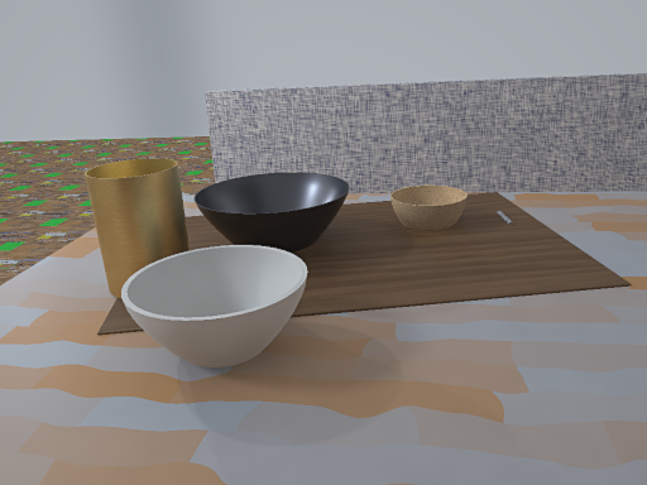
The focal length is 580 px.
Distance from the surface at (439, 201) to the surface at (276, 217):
9.5 inches
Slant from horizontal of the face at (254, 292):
54 degrees
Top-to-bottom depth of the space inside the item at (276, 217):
2.0 inches
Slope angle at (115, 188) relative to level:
90 degrees
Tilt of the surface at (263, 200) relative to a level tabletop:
55 degrees
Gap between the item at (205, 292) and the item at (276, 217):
3.1 inches
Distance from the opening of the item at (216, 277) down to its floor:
1.8 inches
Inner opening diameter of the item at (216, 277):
4.8 inches
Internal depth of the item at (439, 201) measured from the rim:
1.0 inches
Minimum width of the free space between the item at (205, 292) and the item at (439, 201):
8.7 inches
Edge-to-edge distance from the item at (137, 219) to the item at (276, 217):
1.1 inches
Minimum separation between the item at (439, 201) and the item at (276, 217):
2.3 inches
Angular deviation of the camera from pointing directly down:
70 degrees
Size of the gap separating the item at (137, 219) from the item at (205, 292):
1.9 inches
